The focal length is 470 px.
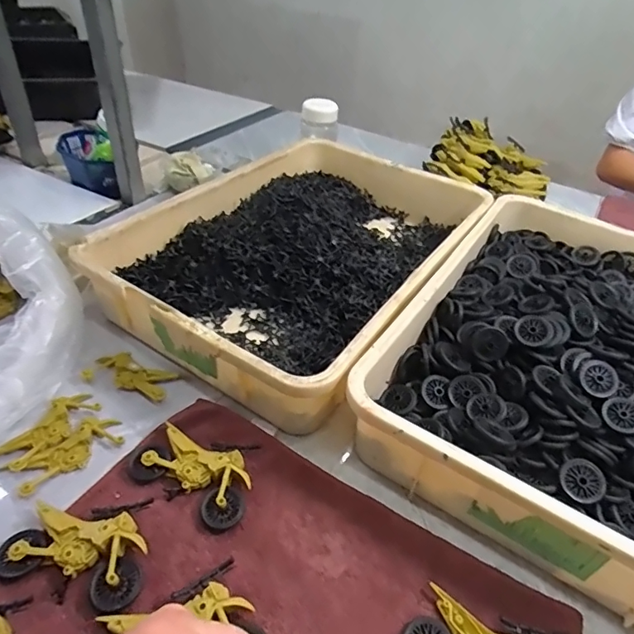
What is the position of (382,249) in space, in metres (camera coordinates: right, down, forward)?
(0.092, -0.094, 0.658)

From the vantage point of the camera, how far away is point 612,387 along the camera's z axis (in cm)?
46.7

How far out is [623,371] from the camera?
479 mm

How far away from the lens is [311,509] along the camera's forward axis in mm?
423

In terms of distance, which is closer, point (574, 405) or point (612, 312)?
point (574, 405)

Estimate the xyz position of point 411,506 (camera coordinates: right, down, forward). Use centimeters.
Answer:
(8.8, 17.5, 43.9)

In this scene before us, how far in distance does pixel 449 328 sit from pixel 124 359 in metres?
0.37

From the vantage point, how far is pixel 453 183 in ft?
2.54

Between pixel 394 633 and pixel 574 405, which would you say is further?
pixel 574 405

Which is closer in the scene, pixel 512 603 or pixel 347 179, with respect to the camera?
pixel 512 603

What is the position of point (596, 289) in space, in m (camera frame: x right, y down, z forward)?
(0.329, -0.033, 0.558)

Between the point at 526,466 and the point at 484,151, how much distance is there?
2.198ft

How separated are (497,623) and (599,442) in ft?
0.65

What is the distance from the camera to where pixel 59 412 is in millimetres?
473

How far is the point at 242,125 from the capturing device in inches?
45.63

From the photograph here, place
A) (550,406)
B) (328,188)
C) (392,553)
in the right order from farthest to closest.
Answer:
(328,188), (550,406), (392,553)

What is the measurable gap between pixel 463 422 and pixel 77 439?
374 mm

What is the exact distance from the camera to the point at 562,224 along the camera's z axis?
707 mm

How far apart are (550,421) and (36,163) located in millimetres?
964

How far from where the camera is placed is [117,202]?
828 millimetres

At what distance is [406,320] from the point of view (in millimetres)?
492

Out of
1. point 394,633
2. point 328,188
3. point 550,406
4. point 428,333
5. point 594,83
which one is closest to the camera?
point 394,633

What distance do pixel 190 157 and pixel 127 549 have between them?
67.2cm
